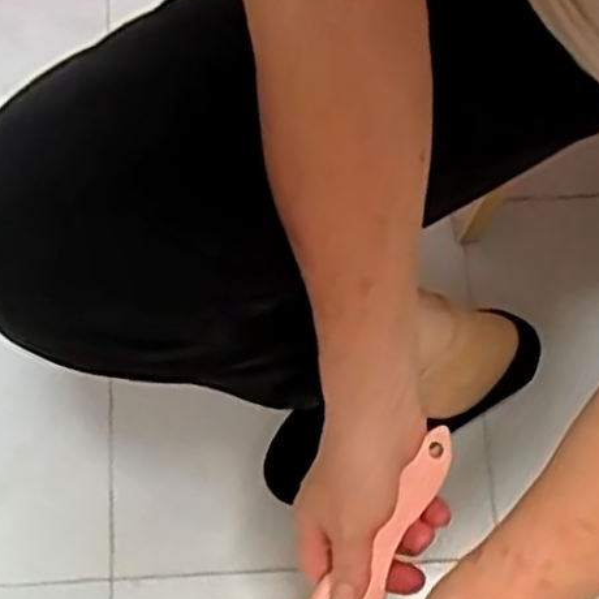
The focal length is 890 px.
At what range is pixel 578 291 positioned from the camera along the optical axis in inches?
29.47

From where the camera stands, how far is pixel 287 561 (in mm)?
694

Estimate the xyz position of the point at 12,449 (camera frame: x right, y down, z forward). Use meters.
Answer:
(-0.229, 0.121, 0.703)

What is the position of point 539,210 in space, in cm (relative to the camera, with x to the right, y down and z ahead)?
(20.2, -7.4, 75.8)

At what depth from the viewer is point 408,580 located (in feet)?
1.56

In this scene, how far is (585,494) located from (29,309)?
0.24m

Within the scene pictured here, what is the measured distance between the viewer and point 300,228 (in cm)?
38.5

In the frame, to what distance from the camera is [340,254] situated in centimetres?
38.3

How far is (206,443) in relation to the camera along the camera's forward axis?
0.70 metres

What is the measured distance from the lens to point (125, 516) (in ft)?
2.23

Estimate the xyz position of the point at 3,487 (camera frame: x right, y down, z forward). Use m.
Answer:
(-0.234, 0.150, 0.695)

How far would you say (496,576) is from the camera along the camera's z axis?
327mm

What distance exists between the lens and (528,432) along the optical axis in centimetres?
72.1
